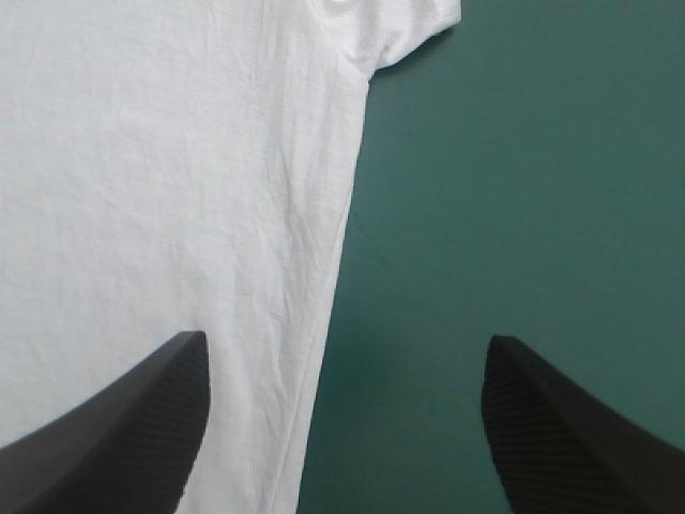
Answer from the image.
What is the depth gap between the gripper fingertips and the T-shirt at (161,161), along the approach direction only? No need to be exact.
15 centimetres

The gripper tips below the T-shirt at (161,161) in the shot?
Yes

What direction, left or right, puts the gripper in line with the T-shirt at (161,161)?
Left

